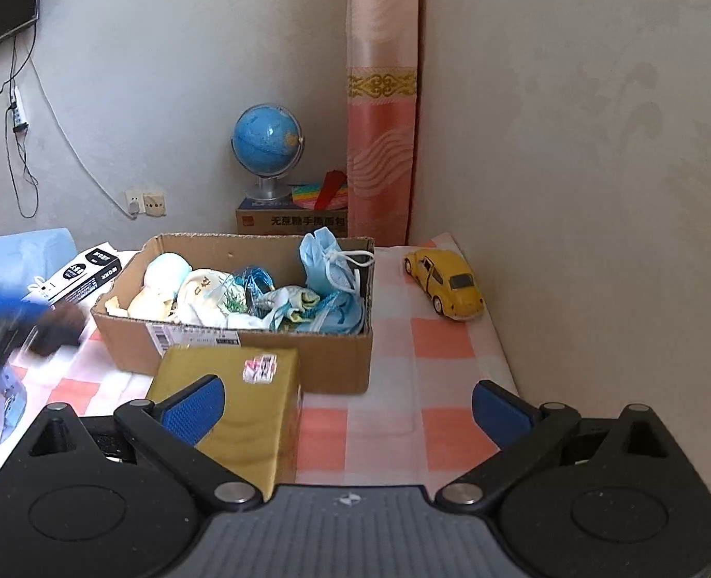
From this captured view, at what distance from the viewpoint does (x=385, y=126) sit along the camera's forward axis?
2.512 feet

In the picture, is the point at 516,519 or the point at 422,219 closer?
the point at 516,519

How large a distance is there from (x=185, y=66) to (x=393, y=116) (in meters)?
0.77

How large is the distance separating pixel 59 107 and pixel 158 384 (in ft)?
4.82

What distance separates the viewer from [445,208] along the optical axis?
579 millimetres

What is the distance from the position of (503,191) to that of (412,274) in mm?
137

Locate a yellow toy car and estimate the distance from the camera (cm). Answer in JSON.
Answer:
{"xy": [445, 291], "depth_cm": 36.9}

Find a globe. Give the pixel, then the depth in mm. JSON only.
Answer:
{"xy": [267, 143], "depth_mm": 984}

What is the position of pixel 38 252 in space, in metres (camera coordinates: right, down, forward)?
(-0.739, -0.087, 0.672)

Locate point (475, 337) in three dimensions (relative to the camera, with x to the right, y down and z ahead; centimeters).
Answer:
(11.3, 4.5, 35.0)

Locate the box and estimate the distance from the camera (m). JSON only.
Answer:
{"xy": [257, 340], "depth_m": 0.256}

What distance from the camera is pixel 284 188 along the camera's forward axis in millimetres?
1163

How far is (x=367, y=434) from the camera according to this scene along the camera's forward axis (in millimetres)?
262

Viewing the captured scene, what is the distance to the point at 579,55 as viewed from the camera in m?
0.19

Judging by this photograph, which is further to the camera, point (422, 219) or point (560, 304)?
point (422, 219)

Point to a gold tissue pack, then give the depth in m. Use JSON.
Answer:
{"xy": [238, 402], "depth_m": 0.210}

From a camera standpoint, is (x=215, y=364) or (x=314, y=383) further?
(x=314, y=383)

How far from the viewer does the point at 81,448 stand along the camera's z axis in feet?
0.18

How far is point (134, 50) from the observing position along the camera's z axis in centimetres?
95.3

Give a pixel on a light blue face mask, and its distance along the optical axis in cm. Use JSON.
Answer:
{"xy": [329, 260], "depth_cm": 30.2}

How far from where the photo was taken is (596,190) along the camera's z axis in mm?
195

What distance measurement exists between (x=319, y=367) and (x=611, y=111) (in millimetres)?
255
